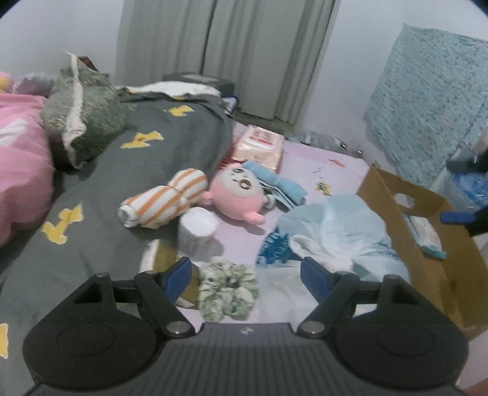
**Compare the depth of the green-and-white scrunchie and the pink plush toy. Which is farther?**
pink plush toy

